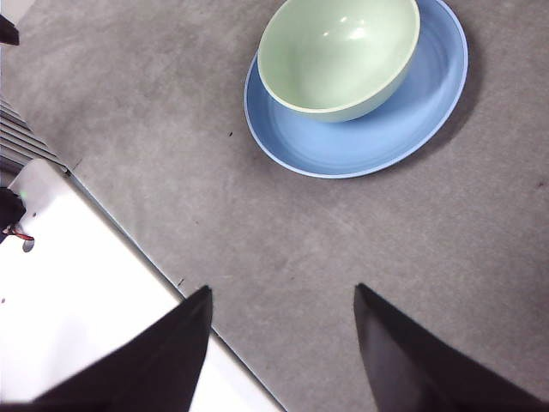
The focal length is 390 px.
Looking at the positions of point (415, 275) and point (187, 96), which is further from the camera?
point (187, 96)

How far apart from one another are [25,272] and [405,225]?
16.76 inches

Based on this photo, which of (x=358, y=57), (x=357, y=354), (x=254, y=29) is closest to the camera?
(x=357, y=354)

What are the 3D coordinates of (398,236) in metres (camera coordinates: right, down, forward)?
(0.094, 0.026, 0.312)

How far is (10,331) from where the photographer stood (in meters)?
0.434

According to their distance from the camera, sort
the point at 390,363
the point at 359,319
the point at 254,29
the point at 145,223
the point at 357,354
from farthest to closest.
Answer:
the point at 254,29 > the point at 145,223 > the point at 357,354 > the point at 359,319 > the point at 390,363

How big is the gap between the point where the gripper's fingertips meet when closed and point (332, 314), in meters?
0.203

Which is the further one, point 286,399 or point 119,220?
point 119,220

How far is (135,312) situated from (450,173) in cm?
31.6

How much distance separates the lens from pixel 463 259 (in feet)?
0.949

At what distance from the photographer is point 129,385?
0.071m

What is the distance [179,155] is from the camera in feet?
1.383

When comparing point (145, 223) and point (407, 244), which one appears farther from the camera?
point (145, 223)

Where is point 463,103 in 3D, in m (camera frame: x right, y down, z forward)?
(0.152, -0.085, 0.325)

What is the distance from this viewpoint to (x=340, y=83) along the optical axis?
14.62 inches

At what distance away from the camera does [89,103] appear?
50.2 centimetres

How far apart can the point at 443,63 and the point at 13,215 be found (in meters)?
0.502

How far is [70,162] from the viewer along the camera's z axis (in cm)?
48.2

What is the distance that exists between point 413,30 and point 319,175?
0.442 feet

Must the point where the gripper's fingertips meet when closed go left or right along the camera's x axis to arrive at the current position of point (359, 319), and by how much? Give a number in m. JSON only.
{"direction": "right", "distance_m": 0.022}

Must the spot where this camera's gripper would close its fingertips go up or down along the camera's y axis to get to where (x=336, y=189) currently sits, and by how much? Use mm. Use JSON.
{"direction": "up", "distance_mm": 44}

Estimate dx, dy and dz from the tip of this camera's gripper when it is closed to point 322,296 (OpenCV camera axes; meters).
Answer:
(0.033, 0.046, 0.197)

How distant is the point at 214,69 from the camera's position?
442 millimetres

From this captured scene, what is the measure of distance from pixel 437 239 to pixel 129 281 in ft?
0.970

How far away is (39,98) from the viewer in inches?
21.53

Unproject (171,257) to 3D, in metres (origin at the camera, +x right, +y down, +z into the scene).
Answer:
(-0.110, 0.053, 0.387)
